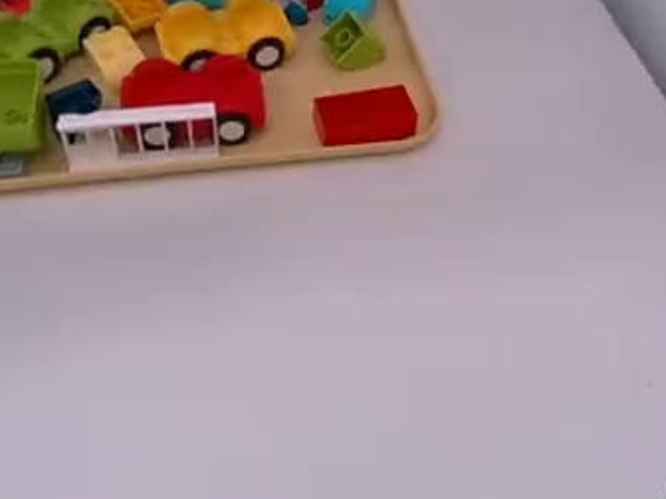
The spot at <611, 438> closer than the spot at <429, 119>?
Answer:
Yes.
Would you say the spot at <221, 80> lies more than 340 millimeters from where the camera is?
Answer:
Yes.
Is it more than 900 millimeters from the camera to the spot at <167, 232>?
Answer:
No.
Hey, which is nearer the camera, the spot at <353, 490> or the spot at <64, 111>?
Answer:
That's the spot at <353, 490>.
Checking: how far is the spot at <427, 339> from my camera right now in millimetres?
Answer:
I'd estimate 443 millimeters.
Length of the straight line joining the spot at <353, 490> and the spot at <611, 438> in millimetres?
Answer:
Roughly 138 millimeters in a straight line.
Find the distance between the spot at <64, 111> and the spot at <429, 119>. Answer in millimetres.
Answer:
~245 millimeters
